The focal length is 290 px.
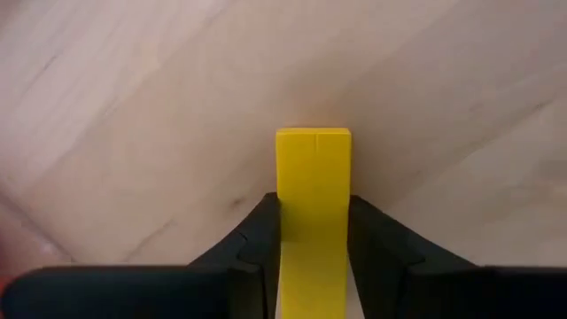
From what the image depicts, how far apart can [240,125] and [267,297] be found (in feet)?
0.19

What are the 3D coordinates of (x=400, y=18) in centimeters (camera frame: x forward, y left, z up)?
(9.2, -3.7, 4.7)

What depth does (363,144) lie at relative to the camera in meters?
0.10

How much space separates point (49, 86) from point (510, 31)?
16.1 cm

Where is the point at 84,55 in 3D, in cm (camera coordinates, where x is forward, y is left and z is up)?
(10.2, 7.2, 3.8)

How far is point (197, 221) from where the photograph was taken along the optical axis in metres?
0.12

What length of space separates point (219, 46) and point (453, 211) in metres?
0.10

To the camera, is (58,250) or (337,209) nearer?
(337,209)

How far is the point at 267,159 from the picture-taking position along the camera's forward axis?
106 mm

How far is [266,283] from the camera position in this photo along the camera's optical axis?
6.9 cm

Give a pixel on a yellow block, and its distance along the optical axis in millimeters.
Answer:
(312, 178), 97 millimeters

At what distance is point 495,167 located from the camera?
0.10m

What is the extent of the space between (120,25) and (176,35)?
2.0 cm

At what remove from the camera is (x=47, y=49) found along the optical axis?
0.336 ft

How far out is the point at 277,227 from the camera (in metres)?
0.08

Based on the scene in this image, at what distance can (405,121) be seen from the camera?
10.0cm

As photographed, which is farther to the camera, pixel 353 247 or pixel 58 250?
pixel 58 250
